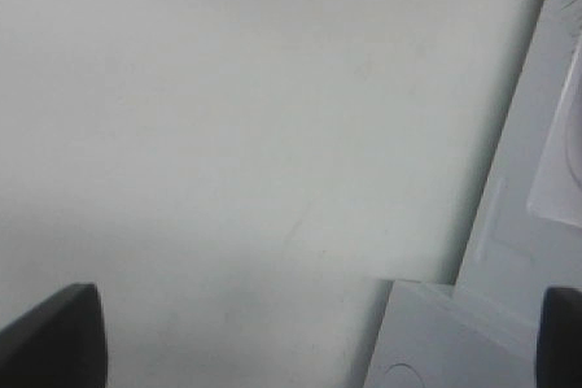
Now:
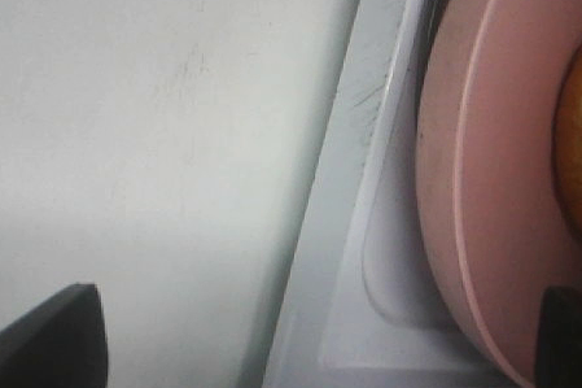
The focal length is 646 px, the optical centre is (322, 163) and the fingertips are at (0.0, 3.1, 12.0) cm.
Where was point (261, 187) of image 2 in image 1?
[473, 82]
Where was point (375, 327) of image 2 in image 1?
[574, 194]
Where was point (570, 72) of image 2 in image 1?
out of view
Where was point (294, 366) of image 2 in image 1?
[503, 217]
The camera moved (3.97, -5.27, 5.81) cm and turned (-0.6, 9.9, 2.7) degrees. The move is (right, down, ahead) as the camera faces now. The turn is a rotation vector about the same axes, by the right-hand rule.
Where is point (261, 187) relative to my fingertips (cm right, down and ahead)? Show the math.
In image 1: (473, 82)
Lens distortion: small
With the camera's turn undone = (473, 82) rotated by (0.6, -9.9, -2.7) degrees = (355, 73)
Shift in y = 73 - 187 = -114 px
Pixels from centre = 73 - 163 = -90 px
Depth = (focal length * move down - pixels from centre * move ahead) / shift = (646 * (-5.27) - (-90) * 5.81) / (-114) = (-3404.42 - (-522.9)) / (-114) = -2881.52 / (-114) = 25.3 cm
Right of the camera = (x - centre x) * depth / focal length = (261 - 322) * 25.3 / 646 = -2.4 cm
Down from the camera = (y - centre y) * depth / focal length = (187 - 163) * 25.3 / 646 = 0.9 cm
Offset = (right, down, depth) - fingertips = (-2.4, 0.9, 25.3) - (0.0, 3.1, 12.0) = (-2.4, -2.2, 13.3) cm
Between the fingers? no
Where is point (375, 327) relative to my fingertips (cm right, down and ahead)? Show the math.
In image 1: (574, 194)
Lens distortion: small
With the camera's turn undone = (574, 194) rotated by (0.6, -9.9, -2.7) degrees = (453, 177)
Shift in y = 177 - 327 = -150 px
Pixels from centre = 177 - 163 = 14 px
Depth = (focal length * move down - pixels from centre * move ahead) / shift = (646 * (-5.27) - 14 * 5.81) / (-150) = (-3404.42 - 81.34) / (-150) = -3485.76 / (-150) = 23.2 cm
Right of the camera = (x - centre x) * depth / focal length = (375 - 322) * 23.2 / 646 = 1.9 cm
Down from the camera = (y - centre y) * depth / focal length = (327 - 163) * 23.2 / 646 = 5.9 cm
Offset = (right, down, depth) - fingertips = (1.9, 5.9, 23.2) - (0.0, 3.1, 12.0) = (1.9, 2.8, 11.2) cm
Between the fingers? no
